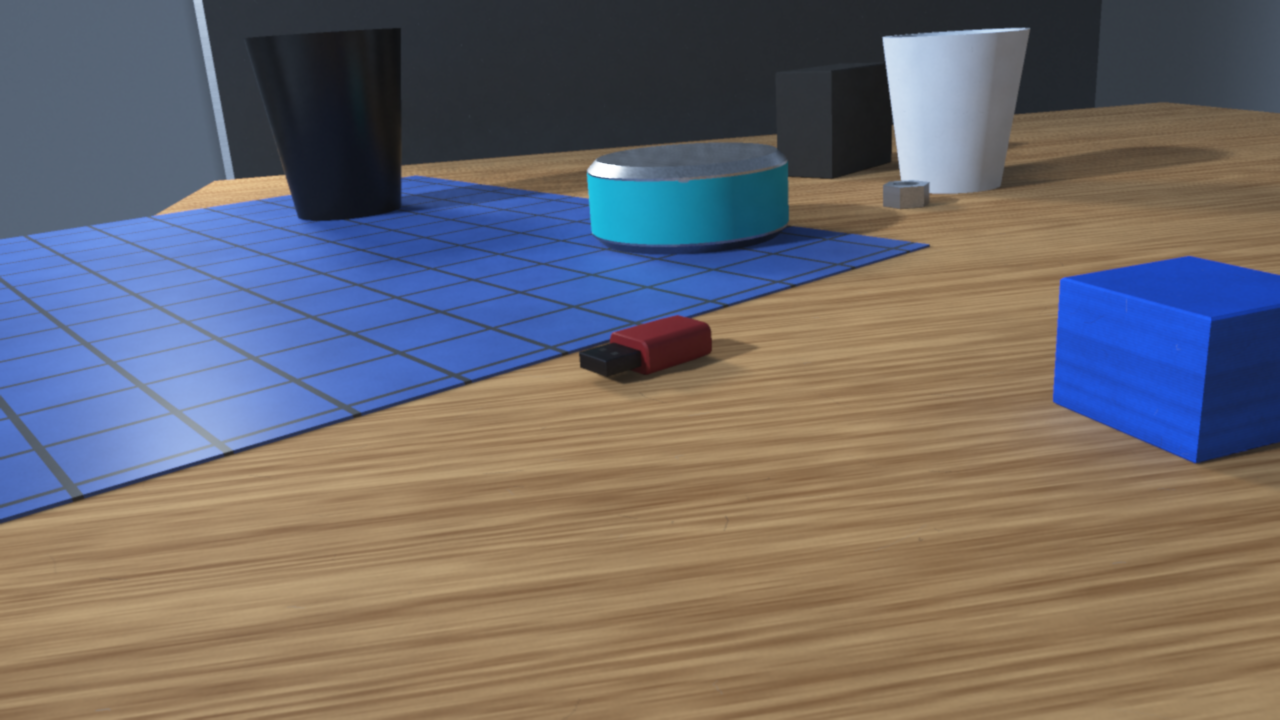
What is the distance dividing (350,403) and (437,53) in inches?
26.46

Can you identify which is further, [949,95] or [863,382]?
[949,95]

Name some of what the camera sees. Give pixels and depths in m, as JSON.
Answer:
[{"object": "nut", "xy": [906, 194], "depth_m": 0.482}, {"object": "box", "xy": [834, 119], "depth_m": 0.576}]

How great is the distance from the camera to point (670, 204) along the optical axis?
0.407 metres

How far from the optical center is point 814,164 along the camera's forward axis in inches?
23.17

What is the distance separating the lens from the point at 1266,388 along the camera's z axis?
0.677ft

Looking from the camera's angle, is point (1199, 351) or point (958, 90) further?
point (958, 90)

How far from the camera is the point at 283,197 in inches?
25.66

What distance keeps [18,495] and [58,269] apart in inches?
11.26

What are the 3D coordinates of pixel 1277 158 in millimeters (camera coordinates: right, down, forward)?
(339, -107, 554)

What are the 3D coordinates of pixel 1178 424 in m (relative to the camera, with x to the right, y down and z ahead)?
(0.107, 0.013, 0.207)

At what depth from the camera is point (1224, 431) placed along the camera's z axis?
0.674ft

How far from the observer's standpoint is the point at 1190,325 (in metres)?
0.201

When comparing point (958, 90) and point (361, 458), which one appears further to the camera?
point (958, 90)

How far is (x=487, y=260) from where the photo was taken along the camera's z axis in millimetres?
430

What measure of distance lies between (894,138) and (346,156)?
397 millimetres

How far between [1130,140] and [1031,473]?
532mm

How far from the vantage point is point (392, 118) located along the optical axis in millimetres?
554
